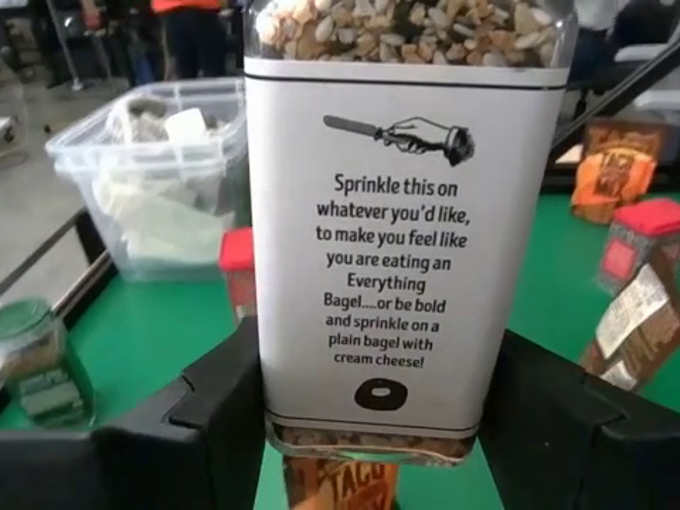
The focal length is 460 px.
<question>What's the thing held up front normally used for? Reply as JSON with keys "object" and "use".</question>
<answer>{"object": "seasoning jar", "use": "sprinkling seasoning on food"}</answer>
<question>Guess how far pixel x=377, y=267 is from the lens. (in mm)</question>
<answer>70 mm.</answer>
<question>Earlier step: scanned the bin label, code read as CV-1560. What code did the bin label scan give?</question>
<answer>CV-1560</answer>
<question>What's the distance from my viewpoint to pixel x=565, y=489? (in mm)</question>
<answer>65 mm.</answer>
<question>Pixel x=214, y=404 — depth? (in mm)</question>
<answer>64 mm.</answer>
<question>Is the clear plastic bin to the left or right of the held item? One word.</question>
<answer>Left</answer>
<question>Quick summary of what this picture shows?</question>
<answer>A black gripper holds a clear jar with a white label above a green surface, with other seasoning containers, packets and a clear plastic bin around it.</answer>
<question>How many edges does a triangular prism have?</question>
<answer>9 edges</answer>
